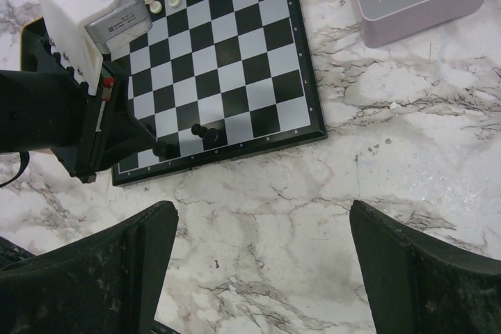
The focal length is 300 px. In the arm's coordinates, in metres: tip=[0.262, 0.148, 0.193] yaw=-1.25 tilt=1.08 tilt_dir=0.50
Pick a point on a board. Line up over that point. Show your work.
Board: pixel (218, 62)
Spot straight below the gripper: (323, 215)
Error right in the picture ≈ -0.113 m
Error up in the picture ≈ 0.181 m
Picture right, in the arm's axes = (cos(yaw), sin(yaw)) = (cos(-1.25), sin(-1.25)) = (0.315, -0.949)
Picture up, in the arm's axes = (-sin(yaw), cos(yaw)) = (0.949, 0.315)
Move = error right × picture right + error up × picture up = -0.113 × (0.315, -0.949) + 0.181 × (0.949, 0.315) = (0.136, 0.164) m
New position = tip + move = (0.262, 0.148) + (0.136, 0.164) = (0.398, 0.312) m
Distance to move = √(0.136² + 0.164²) = 0.213 m
Already lined up (within 0.02 m)? 0.213 ≥ 0.02, so no
